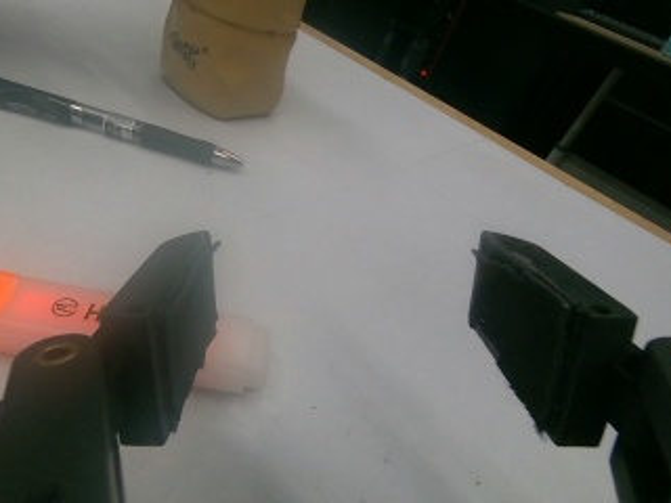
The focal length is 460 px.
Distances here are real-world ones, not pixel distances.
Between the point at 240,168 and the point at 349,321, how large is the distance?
0.368 ft

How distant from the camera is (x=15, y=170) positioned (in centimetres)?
18.6

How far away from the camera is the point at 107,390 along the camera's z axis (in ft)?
0.20

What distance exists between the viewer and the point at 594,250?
1.025 feet

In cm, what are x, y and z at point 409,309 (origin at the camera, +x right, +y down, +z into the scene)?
(3.2, 2.5, 20.3)

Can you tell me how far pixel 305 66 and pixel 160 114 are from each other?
0.19 m

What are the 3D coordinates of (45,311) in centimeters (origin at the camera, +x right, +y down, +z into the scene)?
(-8.4, 1.7, 12.6)

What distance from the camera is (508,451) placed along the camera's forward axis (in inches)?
6.37

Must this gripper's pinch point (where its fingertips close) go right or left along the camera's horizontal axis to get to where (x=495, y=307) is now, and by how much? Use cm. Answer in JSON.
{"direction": "right", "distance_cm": 2.9}

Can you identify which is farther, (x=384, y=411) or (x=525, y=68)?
(x=525, y=68)

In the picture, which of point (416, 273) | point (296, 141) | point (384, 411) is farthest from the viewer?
point (296, 141)

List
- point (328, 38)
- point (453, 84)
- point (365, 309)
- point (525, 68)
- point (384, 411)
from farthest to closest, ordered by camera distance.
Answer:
point (453, 84) → point (525, 68) → point (328, 38) → point (365, 309) → point (384, 411)

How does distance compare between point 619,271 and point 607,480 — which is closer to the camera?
point 607,480

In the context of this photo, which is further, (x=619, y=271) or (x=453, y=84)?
(x=453, y=84)

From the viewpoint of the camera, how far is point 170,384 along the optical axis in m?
0.07

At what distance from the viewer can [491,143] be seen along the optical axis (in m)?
0.42

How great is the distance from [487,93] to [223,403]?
1.81 metres

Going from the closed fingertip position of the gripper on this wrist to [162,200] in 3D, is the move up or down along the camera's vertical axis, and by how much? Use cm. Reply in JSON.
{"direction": "up", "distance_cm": 3.0}

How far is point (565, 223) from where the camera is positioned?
332 mm

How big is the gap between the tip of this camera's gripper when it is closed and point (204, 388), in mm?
62

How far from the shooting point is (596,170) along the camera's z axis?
5.094 feet

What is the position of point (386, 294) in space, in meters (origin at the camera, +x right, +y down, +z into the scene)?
(0.023, 0.019, 0.205)

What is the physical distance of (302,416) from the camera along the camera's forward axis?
0.14 meters

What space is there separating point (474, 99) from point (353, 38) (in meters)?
0.53

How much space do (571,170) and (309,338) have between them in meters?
1.67

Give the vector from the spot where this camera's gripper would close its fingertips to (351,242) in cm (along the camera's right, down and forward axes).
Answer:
(0.6, -1.1, 11.5)

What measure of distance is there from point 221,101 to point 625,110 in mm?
1539
